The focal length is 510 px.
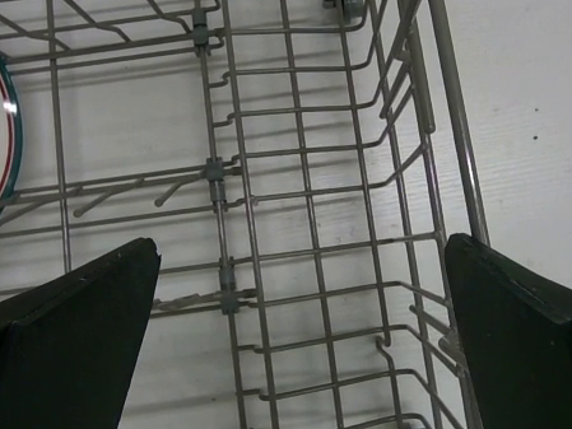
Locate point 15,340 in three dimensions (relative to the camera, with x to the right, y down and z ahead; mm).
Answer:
(-43, 20, 85)

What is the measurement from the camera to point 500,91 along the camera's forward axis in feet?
1.241

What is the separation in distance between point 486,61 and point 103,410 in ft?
1.206

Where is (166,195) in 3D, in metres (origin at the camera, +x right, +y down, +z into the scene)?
(-0.088, -0.015, 0.380)

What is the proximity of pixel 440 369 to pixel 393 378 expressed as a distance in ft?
0.118

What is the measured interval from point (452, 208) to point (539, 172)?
0.242ft

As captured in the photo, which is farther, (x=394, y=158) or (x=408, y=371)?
(x=408, y=371)

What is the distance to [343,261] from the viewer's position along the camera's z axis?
37.7 centimetres

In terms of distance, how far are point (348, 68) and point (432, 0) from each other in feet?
0.766

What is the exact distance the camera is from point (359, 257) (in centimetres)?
37.7

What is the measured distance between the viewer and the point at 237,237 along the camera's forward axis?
0.381m

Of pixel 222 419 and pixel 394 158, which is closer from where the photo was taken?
pixel 394 158

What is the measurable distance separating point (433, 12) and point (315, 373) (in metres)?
0.286

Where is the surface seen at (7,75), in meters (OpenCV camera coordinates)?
(-0.196, -0.098, 0.358)

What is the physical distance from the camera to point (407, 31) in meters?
0.191

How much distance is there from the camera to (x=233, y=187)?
1.261ft

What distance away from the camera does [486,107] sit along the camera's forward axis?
37.8cm

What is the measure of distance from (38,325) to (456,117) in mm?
124

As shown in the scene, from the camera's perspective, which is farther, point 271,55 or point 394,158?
point 271,55

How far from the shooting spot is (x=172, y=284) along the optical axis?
0.382 m

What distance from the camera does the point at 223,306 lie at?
370 millimetres
